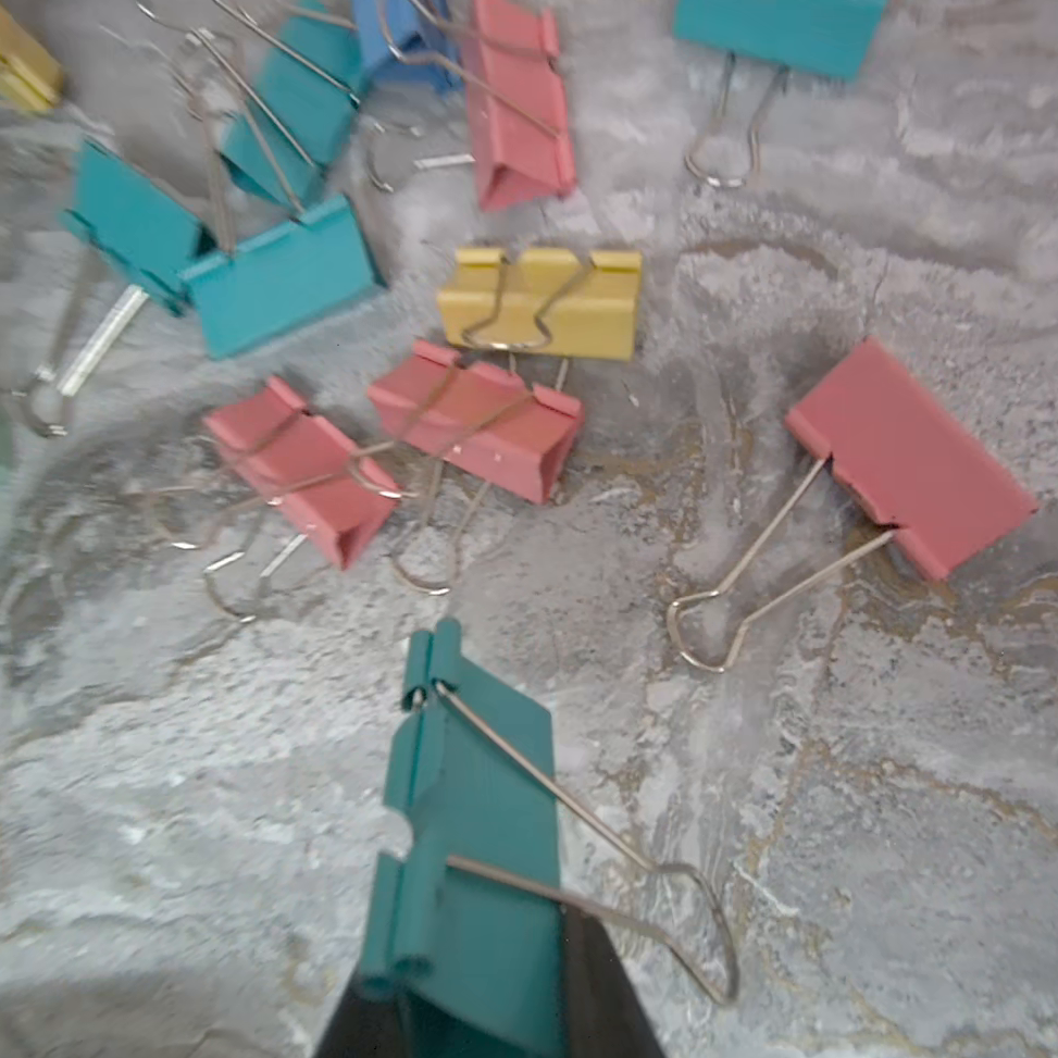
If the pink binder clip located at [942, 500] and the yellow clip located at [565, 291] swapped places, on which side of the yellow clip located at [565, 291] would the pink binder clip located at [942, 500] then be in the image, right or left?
left
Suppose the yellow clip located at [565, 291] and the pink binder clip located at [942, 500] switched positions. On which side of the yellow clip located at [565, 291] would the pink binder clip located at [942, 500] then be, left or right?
left
